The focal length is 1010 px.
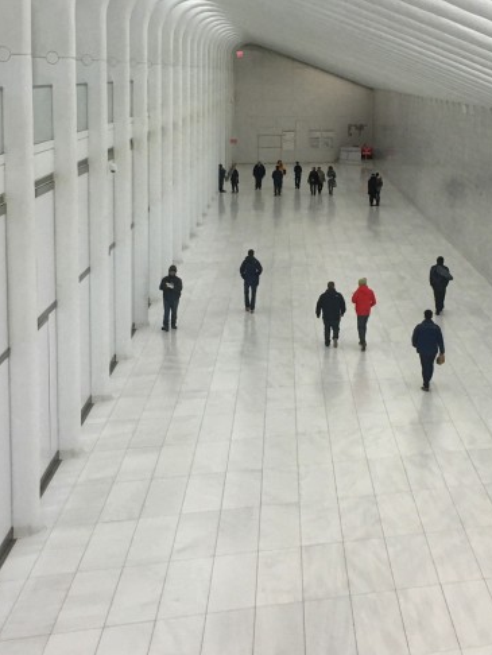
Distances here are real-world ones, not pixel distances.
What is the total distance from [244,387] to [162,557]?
4631 millimetres

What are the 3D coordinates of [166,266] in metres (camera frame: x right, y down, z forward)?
(-1.48, -1.15, 18.77)

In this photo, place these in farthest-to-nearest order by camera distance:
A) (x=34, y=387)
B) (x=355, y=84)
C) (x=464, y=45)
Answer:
(x=355, y=84), (x=464, y=45), (x=34, y=387)

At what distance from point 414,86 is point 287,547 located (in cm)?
1762

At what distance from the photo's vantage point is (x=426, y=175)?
1095 inches

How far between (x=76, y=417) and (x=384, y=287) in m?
9.37

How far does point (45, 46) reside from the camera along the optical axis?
31.8ft

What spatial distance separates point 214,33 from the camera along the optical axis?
28925 millimetres

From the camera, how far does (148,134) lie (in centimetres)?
1642

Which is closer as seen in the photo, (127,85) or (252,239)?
(127,85)

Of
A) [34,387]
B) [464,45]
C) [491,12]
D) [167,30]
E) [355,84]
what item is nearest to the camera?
[491,12]

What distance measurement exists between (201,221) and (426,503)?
59.4ft

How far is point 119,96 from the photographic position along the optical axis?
13393 millimetres

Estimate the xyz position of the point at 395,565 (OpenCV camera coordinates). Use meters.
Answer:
(1.22, 1.94, 8.32)

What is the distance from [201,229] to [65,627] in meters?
18.8

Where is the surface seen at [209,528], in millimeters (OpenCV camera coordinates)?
(-319, 1763, 8945)

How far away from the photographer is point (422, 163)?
28.7 m

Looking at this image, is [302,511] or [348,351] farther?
[348,351]

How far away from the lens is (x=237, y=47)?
41378 millimetres

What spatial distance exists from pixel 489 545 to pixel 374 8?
214 inches

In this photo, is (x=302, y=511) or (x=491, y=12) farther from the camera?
(x=302, y=511)

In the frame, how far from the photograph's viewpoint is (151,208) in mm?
17037

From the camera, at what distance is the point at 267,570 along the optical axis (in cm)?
821
